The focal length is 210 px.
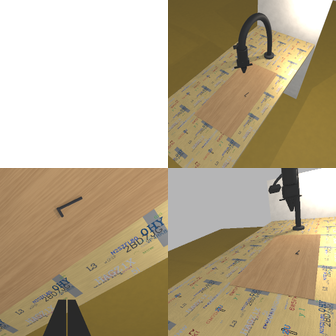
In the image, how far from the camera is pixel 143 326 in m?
2.20

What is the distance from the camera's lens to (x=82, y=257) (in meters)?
0.39

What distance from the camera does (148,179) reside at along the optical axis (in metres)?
0.32

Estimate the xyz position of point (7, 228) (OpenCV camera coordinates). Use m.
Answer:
(-0.126, -0.038, 0.343)

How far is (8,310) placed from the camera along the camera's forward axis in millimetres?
472

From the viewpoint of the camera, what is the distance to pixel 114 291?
1834 mm

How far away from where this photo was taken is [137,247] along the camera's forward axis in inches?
15.46

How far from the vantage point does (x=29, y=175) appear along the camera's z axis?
296mm

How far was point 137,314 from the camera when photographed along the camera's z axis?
2063 mm

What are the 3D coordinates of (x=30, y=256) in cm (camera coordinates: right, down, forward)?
(-9.9, 0.8, 38.1)

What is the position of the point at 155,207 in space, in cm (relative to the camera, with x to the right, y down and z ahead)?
(11.2, -7.0, 34.4)

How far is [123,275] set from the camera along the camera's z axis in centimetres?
43.4
